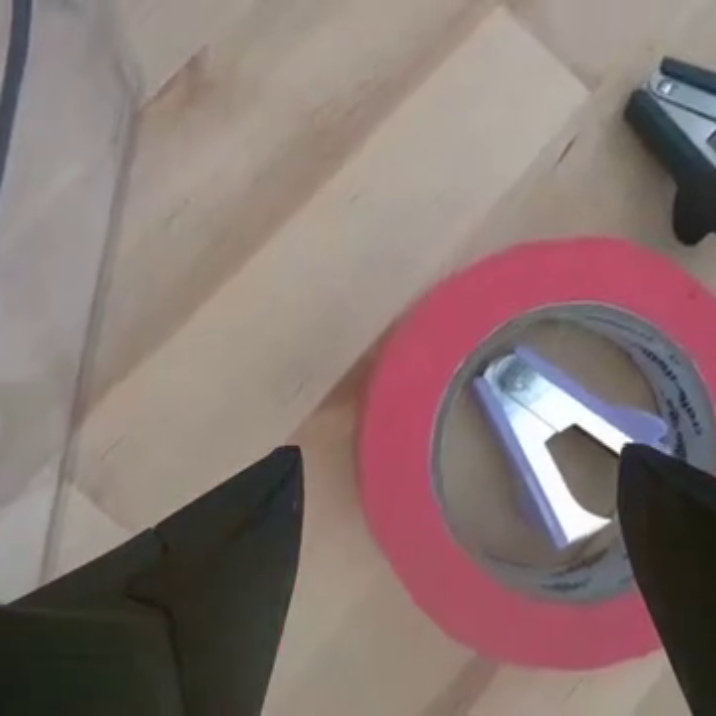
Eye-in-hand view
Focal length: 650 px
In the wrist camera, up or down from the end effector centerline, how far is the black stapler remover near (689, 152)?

1.9 inches up

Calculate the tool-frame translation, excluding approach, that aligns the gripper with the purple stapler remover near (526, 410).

0.9 inches right; 0.8 inches down

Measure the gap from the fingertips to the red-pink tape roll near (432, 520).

approximately 2.5 inches

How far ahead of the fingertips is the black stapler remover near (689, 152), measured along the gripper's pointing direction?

approximately 4.1 inches

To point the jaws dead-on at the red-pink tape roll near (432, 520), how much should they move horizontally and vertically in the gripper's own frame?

0.2 inches left; 1.6 inches down

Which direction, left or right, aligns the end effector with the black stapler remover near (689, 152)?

right

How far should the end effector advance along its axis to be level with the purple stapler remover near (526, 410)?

approximately 2.8 inches

